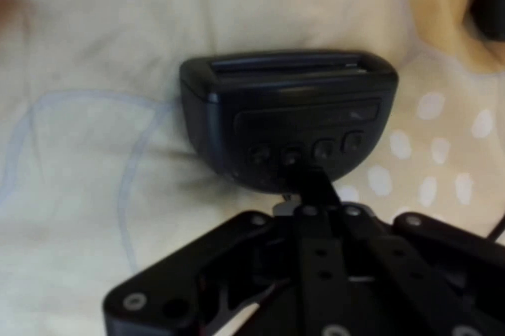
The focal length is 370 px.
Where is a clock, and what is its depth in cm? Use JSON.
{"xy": [289, 118], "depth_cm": 14.5}
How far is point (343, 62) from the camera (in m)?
0.167
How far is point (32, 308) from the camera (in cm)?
16.2
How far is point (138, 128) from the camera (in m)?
0.162
